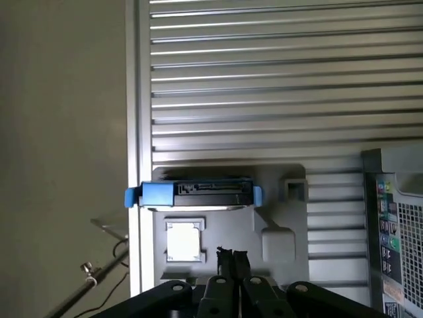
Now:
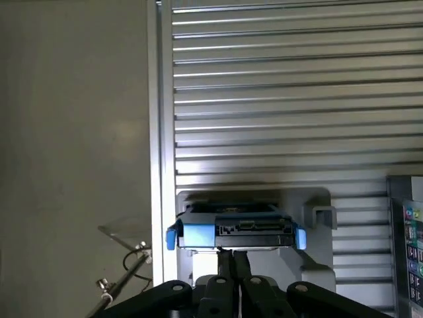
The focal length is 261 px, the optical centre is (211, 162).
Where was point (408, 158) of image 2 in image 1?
[383, 135]
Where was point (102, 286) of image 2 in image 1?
[87, 270]
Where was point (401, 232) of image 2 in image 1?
[374, 207]
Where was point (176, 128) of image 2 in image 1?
[153, 105]
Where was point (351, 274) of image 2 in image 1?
[325, 250]
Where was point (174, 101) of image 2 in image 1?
[151, 79]
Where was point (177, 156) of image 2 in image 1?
[154, 132]
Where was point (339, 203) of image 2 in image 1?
[314, 179]
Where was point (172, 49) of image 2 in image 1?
[150, 27]
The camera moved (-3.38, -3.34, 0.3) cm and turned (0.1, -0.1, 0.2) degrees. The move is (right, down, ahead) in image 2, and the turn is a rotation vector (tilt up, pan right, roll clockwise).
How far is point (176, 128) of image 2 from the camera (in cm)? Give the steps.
Same point in image 1: (153, 105)
Lens distortion: small
Corrected for the turn = (153, 105) rotated by (-0.1, 0.1, -0.2) degrees = (153, 106)
Disparity in x = 153 − 176 = -23 px
Pixels from centre = 153 − 211 = -58 px
Depth = (focal length × move right − pixels from centre × move ahead) / disparity = (261 × (-3.38) − (-58) × 0.3) / (-23) = (-882.18 − (-17.4)) / (-23) = -864.78 / (-23) = 37.6 cm
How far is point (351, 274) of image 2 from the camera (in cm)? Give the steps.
Same point in image 1: (325, 250)
Lens distortion: small
Corrected for the turn = (325, 250) rotated by (-0.1, 0.1, -0.2) degrees = (326, 250)
Disparity in x = 326 − 351 = -25 px
Pixels from centre = 326 − 211 = 115 px
Depth = (focal length × move right − pixels from centre × move ahead) / disparity = (261 × (-3.38) − 115 × 0.3) / (-25) = (-882.18 − 34.5) / (-25) = -916.68 / (-25) = 36.7 cm
